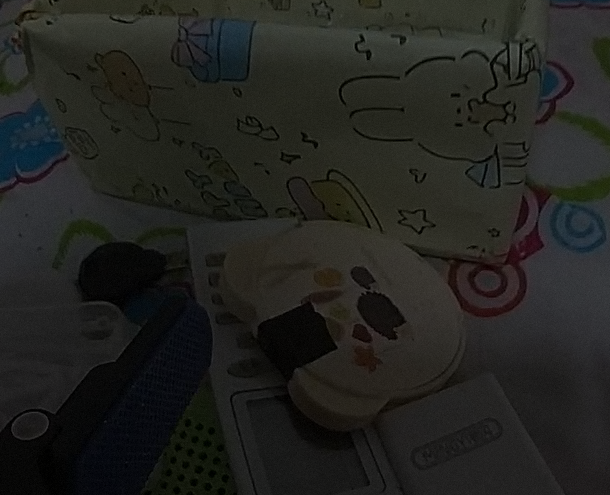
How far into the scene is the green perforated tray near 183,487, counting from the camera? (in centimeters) 17.2
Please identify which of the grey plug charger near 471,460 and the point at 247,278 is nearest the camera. grey plug charger near 471,460
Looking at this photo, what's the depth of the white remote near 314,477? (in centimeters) 15.1
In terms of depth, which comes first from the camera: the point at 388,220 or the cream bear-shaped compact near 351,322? cream bear-shaped compact near 351,322
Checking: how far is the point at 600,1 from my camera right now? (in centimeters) 32.7
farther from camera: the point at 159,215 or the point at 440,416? point at 159,215
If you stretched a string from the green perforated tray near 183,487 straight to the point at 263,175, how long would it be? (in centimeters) 11.6
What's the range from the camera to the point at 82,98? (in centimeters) 21.1
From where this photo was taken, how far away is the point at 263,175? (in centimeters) 21.3
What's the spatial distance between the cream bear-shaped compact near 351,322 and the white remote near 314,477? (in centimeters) 5.2
